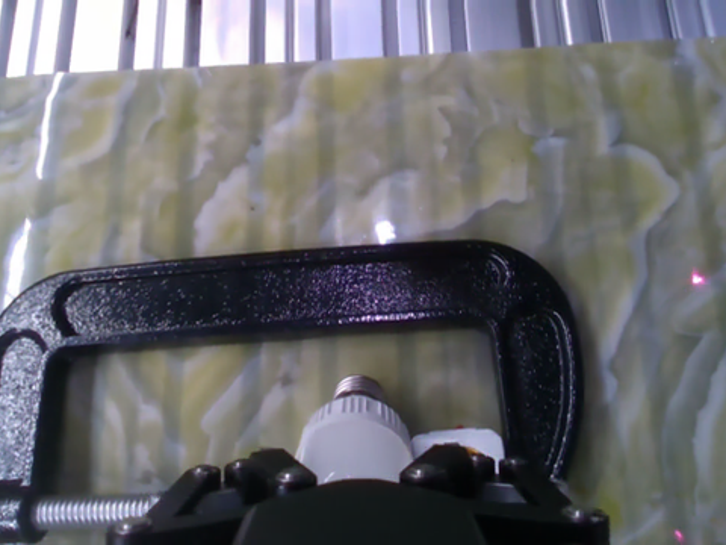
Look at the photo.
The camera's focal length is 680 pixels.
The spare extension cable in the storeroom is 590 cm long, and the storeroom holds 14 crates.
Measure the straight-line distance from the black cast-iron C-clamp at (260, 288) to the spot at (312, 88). Around 0.126 m
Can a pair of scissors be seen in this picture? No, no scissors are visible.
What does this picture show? A black C-clamp lies on a shiny green and white marbled surface around a white light bulb and a partly hidden white object, with dark gripper parts at the bottom and ridged metal at the top.
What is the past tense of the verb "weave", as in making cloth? Wove.
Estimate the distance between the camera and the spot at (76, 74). Around 0.412 m
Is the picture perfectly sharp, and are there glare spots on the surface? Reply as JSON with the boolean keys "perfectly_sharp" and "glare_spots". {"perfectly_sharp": false, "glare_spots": true}
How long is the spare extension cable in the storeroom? The spare extension cable is 590 cm long.
